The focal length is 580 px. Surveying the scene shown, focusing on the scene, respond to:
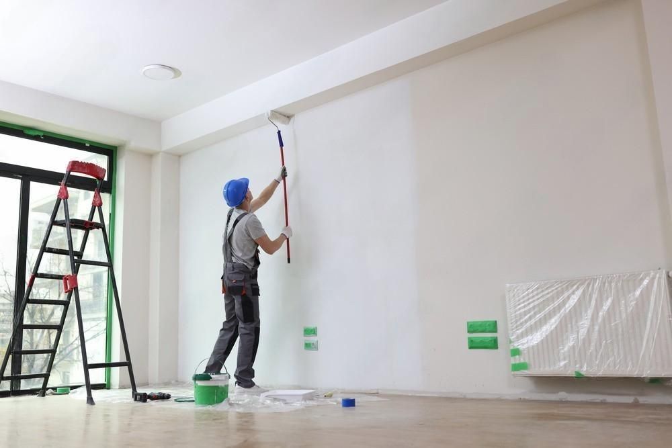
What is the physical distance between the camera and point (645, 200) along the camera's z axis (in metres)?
3.18

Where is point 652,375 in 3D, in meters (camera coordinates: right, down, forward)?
(1.59, 0.76, 2.93)

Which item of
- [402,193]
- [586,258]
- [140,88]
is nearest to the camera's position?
[586,258]

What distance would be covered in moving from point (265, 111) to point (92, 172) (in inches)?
58.5

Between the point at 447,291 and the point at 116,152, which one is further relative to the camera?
the point at 116,152

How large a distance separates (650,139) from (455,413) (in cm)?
184

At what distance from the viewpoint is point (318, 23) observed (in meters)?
4.20

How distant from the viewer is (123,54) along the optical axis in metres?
4.55

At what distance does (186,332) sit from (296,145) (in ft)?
7.06

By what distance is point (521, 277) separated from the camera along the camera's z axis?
3.55 metres

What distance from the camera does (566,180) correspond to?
3455 mm

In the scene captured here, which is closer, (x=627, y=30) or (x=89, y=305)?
(x=627, y=30)

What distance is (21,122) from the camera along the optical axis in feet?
16.8

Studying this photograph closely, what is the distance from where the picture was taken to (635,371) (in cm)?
298

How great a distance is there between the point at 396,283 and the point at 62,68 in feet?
10.6

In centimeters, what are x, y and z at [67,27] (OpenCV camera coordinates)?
(-191, -140, 414)

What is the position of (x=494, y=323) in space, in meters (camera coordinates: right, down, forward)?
(0.98, 0.62, 3.60)

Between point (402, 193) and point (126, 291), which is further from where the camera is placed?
point (126, 291)

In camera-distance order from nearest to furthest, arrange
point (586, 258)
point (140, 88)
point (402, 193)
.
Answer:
point (586, 258) → point (402, 193) → point (140, 88)

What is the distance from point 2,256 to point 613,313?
4711mm

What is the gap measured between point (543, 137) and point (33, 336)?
14.5ft

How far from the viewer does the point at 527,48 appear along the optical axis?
3734 millimetres

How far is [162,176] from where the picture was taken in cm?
588
